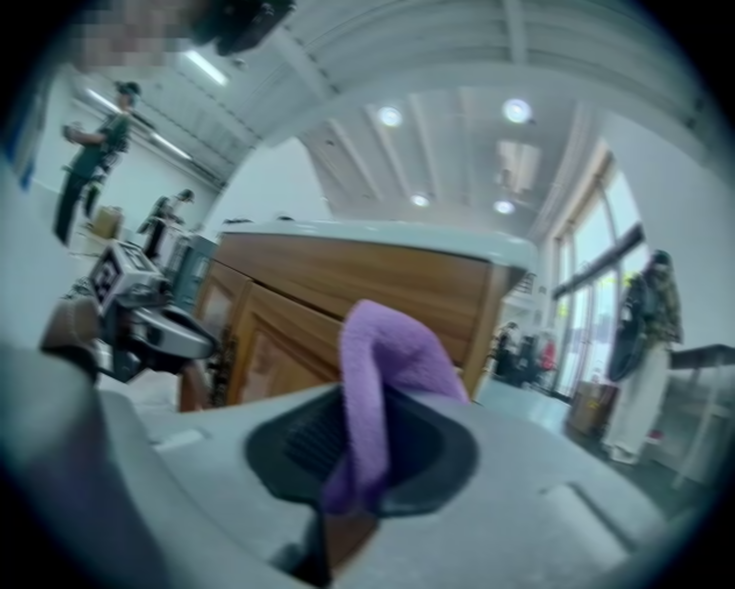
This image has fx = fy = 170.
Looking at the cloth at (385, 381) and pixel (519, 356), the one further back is pixel (519, 356).
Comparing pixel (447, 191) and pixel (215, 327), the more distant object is pixel (447, 191).
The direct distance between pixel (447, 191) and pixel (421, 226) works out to 710.5 centimeters.
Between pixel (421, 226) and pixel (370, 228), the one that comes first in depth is pixel (421, 226).
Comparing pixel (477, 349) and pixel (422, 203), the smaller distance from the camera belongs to pixel (477, 349).
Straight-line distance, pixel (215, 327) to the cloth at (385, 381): 35.4 centimeters.
